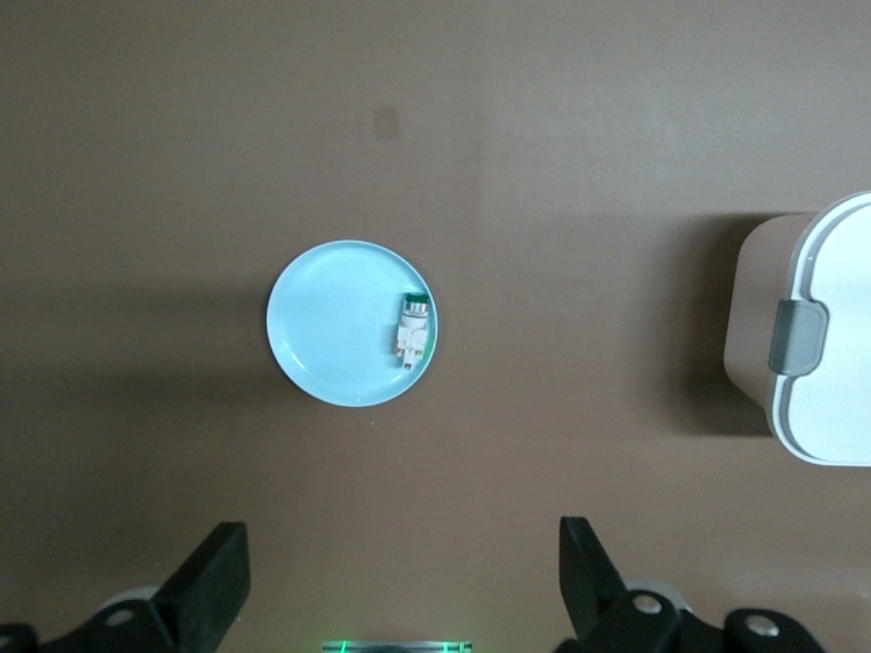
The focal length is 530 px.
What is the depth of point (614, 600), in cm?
10.9
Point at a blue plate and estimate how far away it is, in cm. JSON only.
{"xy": [327, 328], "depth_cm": 58.6}
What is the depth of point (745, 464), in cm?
63.2
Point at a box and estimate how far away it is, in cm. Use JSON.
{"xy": [830, 342], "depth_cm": 43.9}
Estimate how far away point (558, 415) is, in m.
0.616
